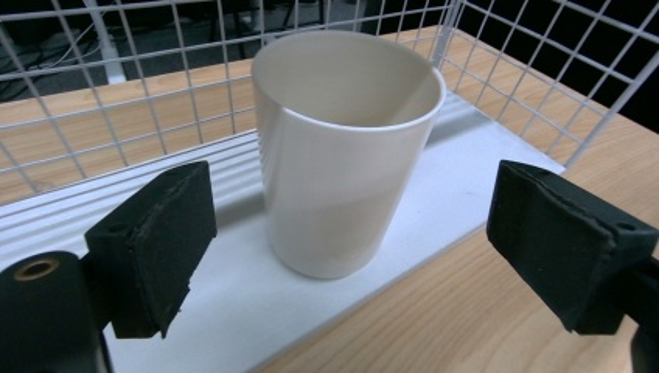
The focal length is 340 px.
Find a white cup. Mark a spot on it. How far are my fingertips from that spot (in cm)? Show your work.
Where the fingertips would meet: at (359, 192), depth ≈ 11.2 cm
White cup: at (342, 146), depth ≈ 10.6 cm
Ahead = object depth - fingertip depth = 10.6 - 11.2 = -0.6 cm
Right of the fingertips ≈ -0.6 cm
Down from the fingertips ≈ -1.4 cm
Straight-line distance = √(ahead² + right² + down²) = √((-0.6)² + (-0.6)² + (-1.4)²) = 1.6 cm
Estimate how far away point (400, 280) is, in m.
0.201
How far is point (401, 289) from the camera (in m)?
0.197
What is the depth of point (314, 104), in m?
0.165
